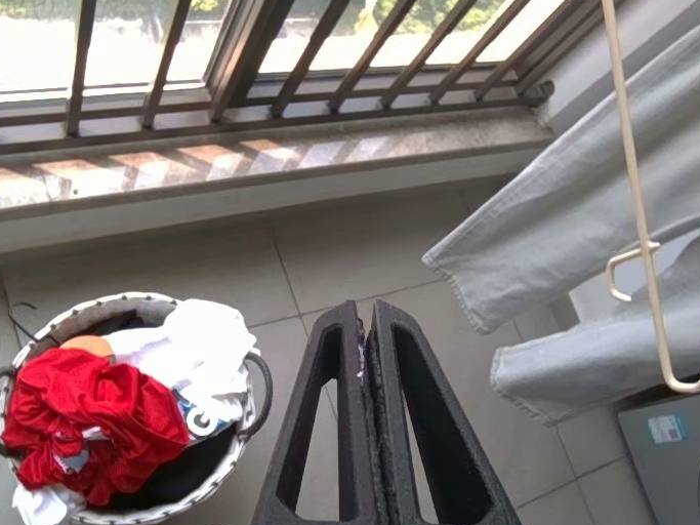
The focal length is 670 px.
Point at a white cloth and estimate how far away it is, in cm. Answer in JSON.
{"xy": [192, 351], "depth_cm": 108.1}
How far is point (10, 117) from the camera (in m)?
1.065
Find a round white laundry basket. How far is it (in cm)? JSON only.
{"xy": [151, 305], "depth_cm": 110.9}
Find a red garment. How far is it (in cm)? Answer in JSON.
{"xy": [78, 392], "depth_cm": 90.4}
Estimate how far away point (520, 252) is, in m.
1.086
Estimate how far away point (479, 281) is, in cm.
118.0
